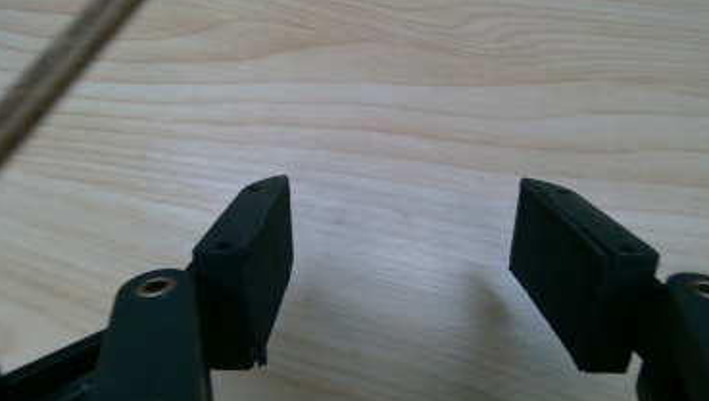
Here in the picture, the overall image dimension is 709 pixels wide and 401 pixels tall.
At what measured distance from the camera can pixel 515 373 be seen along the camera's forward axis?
0.104 meters

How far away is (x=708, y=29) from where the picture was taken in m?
0.165

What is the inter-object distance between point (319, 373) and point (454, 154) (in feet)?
0.256

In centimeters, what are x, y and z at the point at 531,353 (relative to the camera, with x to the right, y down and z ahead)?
(4.5, 3.9, 10.6)

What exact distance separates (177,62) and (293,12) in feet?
0.167

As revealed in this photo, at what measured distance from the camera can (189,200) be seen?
13.0 centimetres

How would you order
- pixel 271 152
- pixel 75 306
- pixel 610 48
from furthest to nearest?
pixel 610 48
pixel 271 152
pixel 75 306

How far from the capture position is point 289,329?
11.1 cm

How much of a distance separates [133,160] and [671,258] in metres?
0.168

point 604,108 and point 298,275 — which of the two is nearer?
point 298,275

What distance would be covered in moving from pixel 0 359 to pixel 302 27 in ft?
0.468

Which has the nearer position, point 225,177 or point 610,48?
point 225,177

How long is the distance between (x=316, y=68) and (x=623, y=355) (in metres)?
0.130

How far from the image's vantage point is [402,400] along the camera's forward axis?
0.102 meters

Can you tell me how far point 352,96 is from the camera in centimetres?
15.0

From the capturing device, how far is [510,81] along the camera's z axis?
5.98 inches

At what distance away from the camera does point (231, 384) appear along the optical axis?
104 millimetres

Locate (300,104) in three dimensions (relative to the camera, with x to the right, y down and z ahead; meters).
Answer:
(-0.019, -0.034, 0.148)

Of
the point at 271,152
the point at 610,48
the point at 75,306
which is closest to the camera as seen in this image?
the point at 75,306

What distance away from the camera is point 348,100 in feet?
0.488

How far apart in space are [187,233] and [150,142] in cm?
3.8

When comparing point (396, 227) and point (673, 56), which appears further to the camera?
point (673, 56)

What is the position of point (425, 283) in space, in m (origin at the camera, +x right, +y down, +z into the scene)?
(0.020, 0.023, 0.116)
